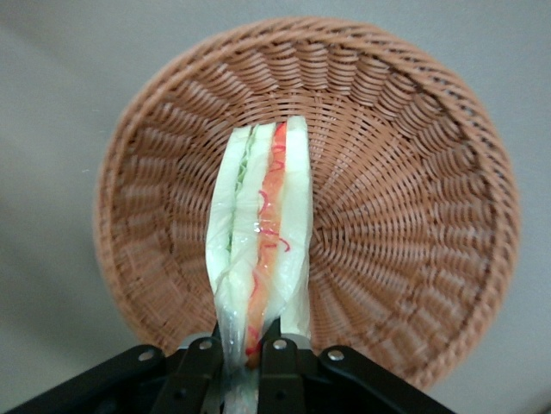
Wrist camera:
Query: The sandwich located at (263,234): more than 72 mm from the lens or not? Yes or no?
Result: yes
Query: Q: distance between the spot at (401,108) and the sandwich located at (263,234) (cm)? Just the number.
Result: 14.2
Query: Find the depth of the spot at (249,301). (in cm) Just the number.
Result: 14.6
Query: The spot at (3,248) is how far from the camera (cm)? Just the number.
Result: 31.9
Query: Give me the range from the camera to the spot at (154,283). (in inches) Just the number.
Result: 10.9
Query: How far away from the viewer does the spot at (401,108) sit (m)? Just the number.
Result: 0.230
